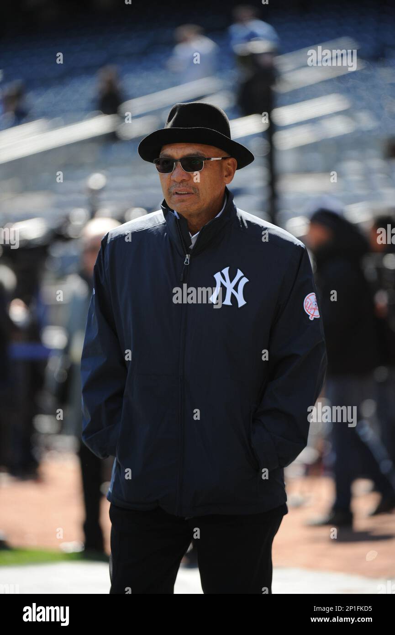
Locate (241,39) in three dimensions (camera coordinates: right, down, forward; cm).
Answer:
(60, -383, 2461)

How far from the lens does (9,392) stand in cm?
1184

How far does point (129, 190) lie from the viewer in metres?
28.4

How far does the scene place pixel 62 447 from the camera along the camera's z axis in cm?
1880

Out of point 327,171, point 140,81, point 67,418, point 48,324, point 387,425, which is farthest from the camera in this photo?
point 140,81

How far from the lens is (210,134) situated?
5.51m

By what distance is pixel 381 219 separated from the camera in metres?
13.5

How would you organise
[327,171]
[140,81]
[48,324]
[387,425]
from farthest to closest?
[140,81] → [327,171] → [48,324] → [387,425]

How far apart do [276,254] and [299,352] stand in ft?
1.09

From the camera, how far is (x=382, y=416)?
43.8ft

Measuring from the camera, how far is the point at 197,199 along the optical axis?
5555mm

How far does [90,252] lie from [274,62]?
18.8 feet

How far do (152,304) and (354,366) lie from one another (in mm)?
6503

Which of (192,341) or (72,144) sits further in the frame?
(72,144)

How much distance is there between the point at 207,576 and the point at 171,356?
0.67m

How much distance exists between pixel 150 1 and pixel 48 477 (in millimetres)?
36156

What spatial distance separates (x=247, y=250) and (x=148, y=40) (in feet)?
135

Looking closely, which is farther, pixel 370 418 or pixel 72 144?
pixel 72 144

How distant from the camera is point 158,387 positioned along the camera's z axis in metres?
5.35

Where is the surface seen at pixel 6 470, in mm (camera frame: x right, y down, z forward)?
(-1752, 1406, 16437)

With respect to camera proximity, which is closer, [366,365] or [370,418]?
[366,365]

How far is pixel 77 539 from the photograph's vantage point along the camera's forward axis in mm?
11578

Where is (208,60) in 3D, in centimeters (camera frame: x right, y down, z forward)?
(19, -425, 2956)
